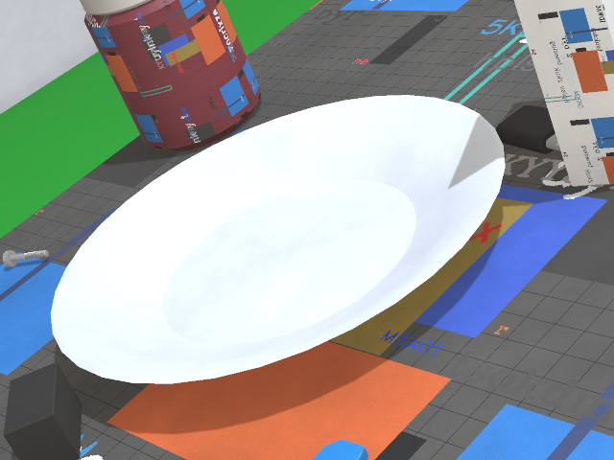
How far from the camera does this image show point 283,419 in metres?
0.493

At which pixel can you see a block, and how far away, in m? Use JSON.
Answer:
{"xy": [43, 416], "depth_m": 0.511}

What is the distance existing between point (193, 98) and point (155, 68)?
2.8 centimetres

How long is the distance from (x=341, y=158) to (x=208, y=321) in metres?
0.128

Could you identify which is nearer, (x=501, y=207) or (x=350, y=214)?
(x=501, y=207)

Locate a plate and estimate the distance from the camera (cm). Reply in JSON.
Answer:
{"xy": [277, 239], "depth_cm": 61.0}

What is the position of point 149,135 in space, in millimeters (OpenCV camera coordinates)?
(-96, -57, 753)

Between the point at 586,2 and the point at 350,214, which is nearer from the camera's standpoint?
the point at 586,2

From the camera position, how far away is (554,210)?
547mm

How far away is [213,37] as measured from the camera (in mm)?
725

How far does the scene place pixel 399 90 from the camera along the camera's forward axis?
0.712 meters

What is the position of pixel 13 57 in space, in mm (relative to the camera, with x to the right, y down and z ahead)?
(-741, -435, 3129)

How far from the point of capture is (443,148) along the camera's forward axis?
1.970 ft

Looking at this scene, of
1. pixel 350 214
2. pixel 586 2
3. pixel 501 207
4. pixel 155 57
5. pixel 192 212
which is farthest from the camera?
pixel 155 57

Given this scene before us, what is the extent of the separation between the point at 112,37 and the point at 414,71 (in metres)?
0.177

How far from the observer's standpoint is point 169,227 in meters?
0.648

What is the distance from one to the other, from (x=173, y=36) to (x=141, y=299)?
7.11 inches

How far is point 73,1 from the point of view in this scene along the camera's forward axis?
3199mm

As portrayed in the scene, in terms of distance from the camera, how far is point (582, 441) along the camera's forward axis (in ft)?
1.382
